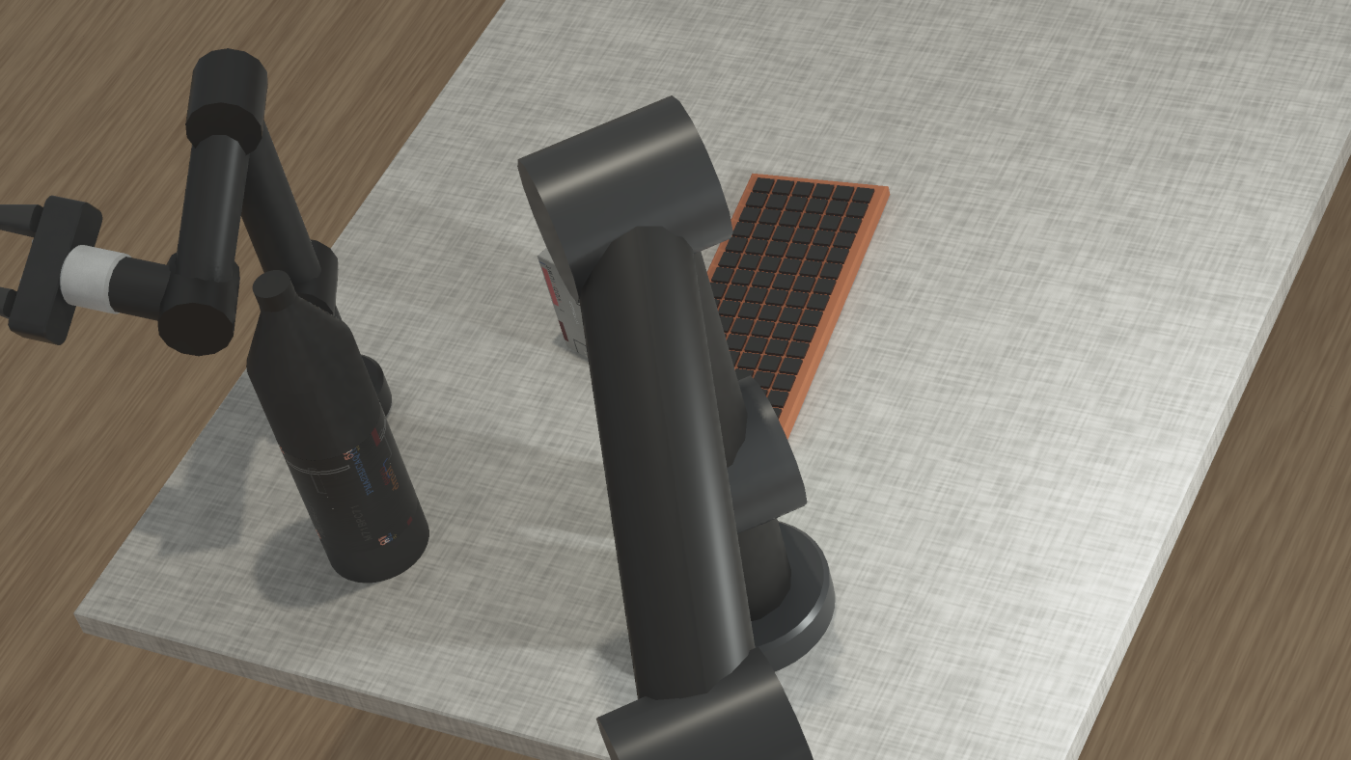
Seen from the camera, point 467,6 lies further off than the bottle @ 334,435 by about one hundred ninety-eight centimetres.
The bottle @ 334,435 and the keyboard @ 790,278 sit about forty-six centimetres from each other.
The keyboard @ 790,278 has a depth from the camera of two hundred seventy-two centimetres.
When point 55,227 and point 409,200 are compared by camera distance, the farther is point 409,200.
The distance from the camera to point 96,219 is two hundred fifty-six centimetres.
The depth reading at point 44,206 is two hundred fifty-four centimetres.
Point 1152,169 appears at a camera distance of two hundred seventy-five centimetres.
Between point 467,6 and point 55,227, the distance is one hundred ninety-seven centimetres.
